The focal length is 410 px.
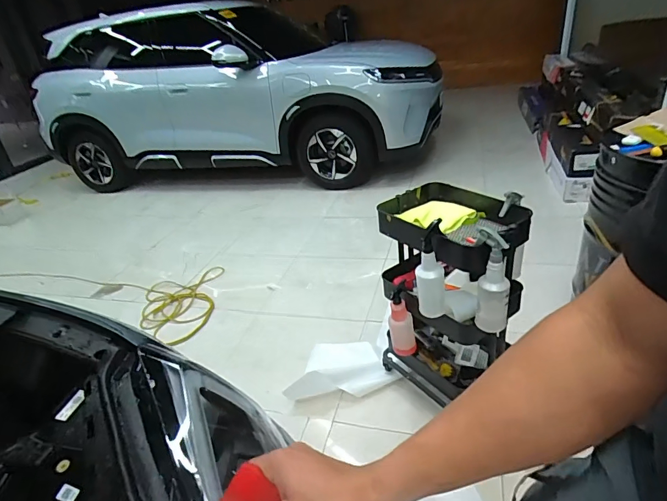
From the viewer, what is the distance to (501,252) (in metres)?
1.10

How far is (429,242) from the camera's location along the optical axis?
3.829ft

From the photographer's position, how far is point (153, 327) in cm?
220.0

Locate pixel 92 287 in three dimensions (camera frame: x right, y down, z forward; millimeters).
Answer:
(-1426, 217, 2455)

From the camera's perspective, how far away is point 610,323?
0.966 feet

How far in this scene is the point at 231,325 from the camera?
82.16 inches

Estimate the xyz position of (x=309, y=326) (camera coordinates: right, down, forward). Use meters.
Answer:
(-0.116, 0.376, 2.045)

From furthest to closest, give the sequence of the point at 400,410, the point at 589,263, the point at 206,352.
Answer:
the point at 206,352 > the point at 400,410 > the point at 589,263

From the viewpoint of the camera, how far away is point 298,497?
357mm

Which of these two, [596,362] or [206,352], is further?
[206,352]

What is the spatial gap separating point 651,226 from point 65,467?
62.4 cm

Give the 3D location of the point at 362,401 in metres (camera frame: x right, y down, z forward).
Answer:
(0.113, 0.593, 1.628)

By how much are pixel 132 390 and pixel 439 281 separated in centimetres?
88.7

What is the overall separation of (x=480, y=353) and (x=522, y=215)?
2.066 feet

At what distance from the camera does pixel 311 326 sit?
2047 mm

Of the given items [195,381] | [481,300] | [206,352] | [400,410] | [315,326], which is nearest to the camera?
[195,381]

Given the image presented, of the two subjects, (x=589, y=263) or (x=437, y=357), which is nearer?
(x=589, y=263)

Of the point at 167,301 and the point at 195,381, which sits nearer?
the point at 195,381

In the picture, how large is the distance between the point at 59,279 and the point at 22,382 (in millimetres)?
2205

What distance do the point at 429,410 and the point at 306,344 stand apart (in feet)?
2.07

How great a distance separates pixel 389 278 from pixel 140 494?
1.17 meters

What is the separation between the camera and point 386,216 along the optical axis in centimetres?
132.5

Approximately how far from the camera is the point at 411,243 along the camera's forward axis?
4.215 ft
